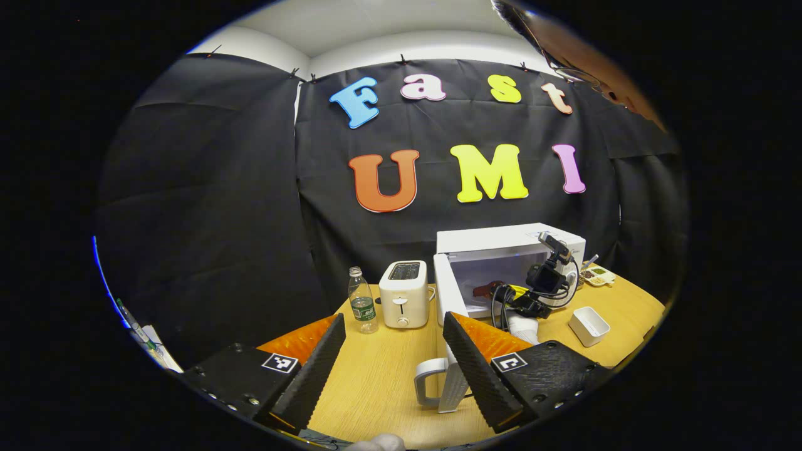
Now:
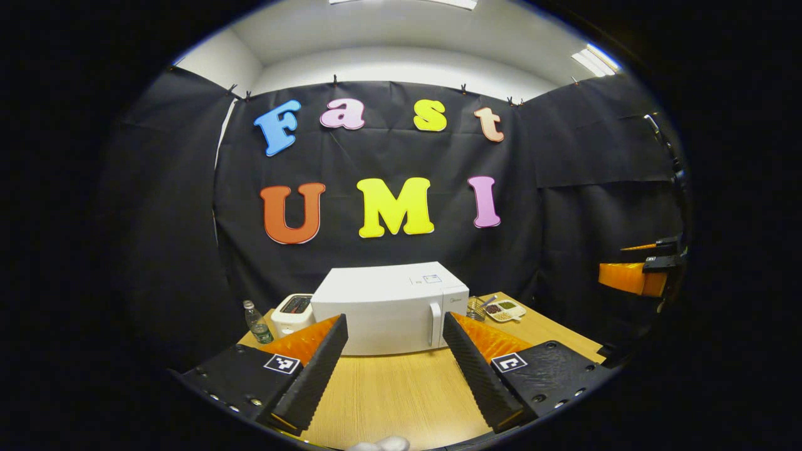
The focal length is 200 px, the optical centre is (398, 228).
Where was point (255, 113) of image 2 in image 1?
[328, 90]
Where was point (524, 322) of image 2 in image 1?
[615, 287]
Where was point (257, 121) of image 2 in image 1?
[332, 98]
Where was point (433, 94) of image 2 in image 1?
[501, 71]
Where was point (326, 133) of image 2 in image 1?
[410, 104]
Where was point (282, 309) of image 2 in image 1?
[389, 277]
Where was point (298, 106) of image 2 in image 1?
[374, 82]
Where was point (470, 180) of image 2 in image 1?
[554, 148]
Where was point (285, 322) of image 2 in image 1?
[396, 290]
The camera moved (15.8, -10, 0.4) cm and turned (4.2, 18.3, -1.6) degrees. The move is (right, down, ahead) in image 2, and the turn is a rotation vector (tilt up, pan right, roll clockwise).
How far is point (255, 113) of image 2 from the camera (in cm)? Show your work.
In image 1: (328, 90)
Lens distortion: too large to triangulate
Depth ~ 68.8 cm
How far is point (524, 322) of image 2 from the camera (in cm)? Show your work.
In image 1: (615, 287)
Lens distortion: too large to triangulate
Depth ~ 54.7 cm
